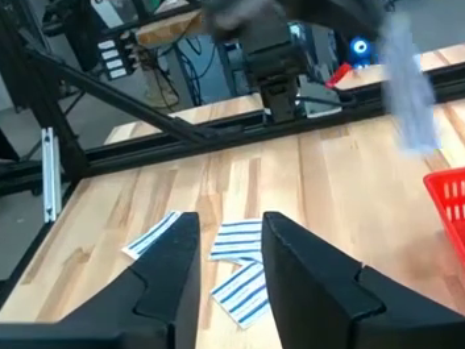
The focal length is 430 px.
Side of the blue-striped packet at column 241, row 295 the gripper is on (as seen in the image): left
The blue-striped packet at column 241, row 295 reaches the striped packet at column 235, row 249 after moving, by the camera's directions, 0.1 centimeters to the left, 3.4 centimeters up and 5.9 centimeters forward.
